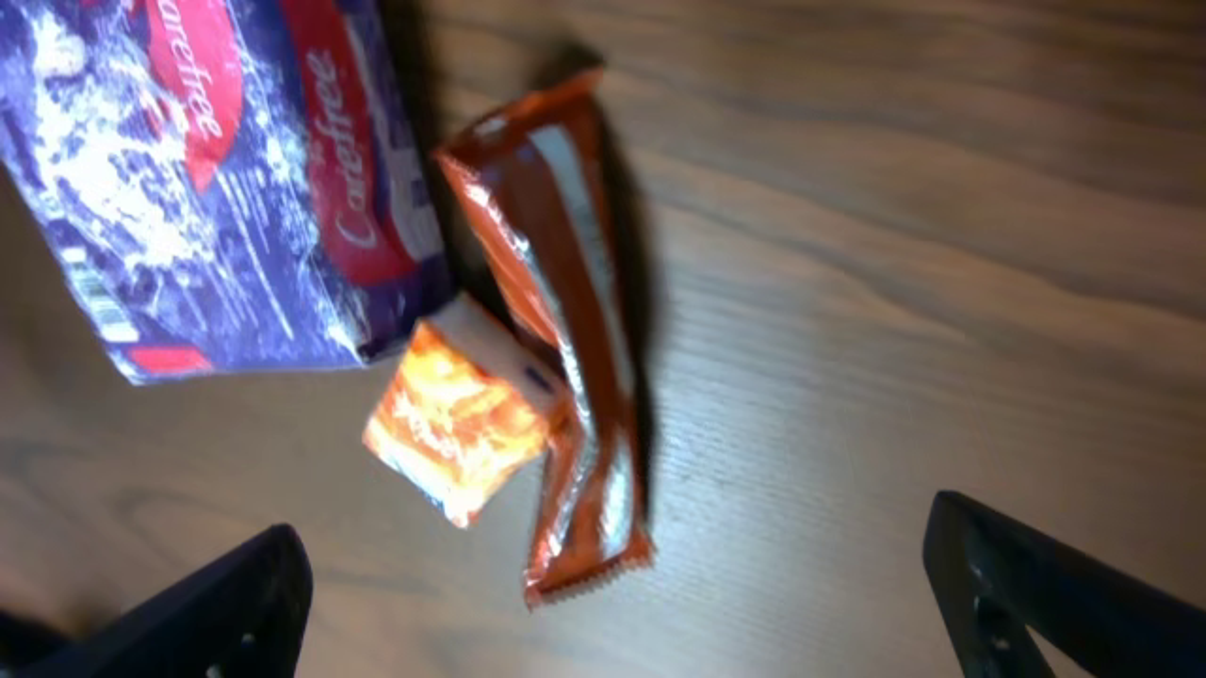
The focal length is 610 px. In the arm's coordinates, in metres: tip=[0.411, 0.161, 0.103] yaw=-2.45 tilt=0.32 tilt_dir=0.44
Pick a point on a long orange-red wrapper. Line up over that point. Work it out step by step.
Long orange-red wrapper: pixel (521, 161)
Going straight down, the gripper lands at: (708, 330)
Offset right in the picture ≈ -0.048 m
Offset up in the picture ≈ 0.053 m
Picture right, in the arm's axes = (cos(yaw), sin(yaw)) = (cos(-2.45), sin(-2.45)) = (-0.770, -0.638)
Picture up, in the arm's axes = (-sin(yaw), cos(yaw)) = (0.638, -0.770)
Move = offset right × picture right + offset up × picture up = -0.048 × (-0.770, -0.638) + 0.053 × (0.638, -0.770) = (0.071, -0.010) m
Goal = tip + move = (0.411, 0.161) + (0.071, -0.010) = (0.482, 0.151) m
Distance to move = √(0.071² + (-0.010)²) = 0.072 m
Lined up before moving (within 0.02 m)? 0.072 ≥ 0.02, so no
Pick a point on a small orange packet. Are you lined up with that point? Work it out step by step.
Small orange packet: pixel (472, 413)
Going straight down, the gripper lands at: (708, 330)
Offset right in the picture ≈ -0.068 m
Offset up in the picture ≈ -0.024 m
Picture right, in the arm's axes = (cos(yaw), sin(yaw)) = (cos(-2.45), sin(-2.45)) = (-0.770, -0.638)
Picture up, in the arm's axes = (-sin(yaw), cos(yaw)) = (0.638, -0.770)
Move = offset right × picture right + offset up × picture up = -0.068 × (-0.770, -0.638) + (-0.024) × (0.638, -0.770) = (0.037, 0.062) m
Goal = tip + move = (0.411, 0.161) + (0.037, 0.062) = (0.448, 0.223) m
Distance to move = √(0.037² + 0.062²) = 0.072 m
Lined up (within 0.02 m)? 0.072 ≥ 0.02, so no
